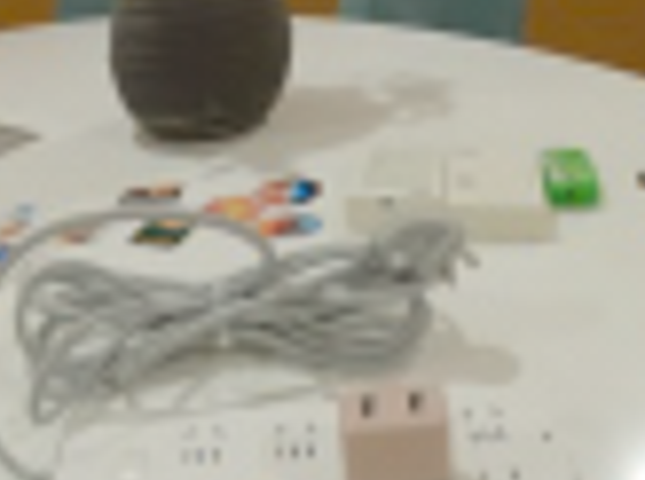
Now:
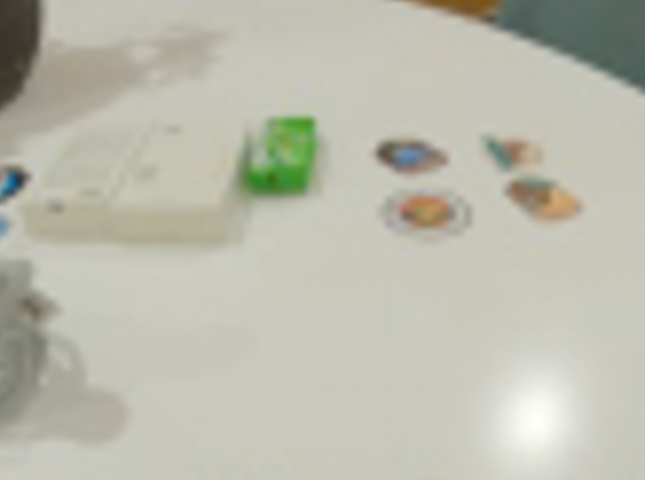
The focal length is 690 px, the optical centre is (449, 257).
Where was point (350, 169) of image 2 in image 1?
[623, 191]
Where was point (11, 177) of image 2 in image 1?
[301, 184]
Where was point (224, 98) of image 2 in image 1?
[481, 135]
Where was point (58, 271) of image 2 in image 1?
hidden
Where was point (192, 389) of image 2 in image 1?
[568, 344]
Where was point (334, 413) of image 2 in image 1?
out of view
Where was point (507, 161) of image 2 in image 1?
out of view
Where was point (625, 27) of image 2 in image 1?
out of view
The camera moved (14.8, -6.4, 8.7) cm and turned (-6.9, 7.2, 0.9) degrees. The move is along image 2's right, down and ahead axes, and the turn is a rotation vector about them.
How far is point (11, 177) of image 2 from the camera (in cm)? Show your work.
Same point in image 1: (301, 184)
Lens distortion: too large to triangulate
Depth by eye: about 47.0 cm
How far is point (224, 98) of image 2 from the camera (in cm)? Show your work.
Same point in image 1: (481, 135)
Lens distortion: too large to triangulate
Depth by eye: about 59.1 cm
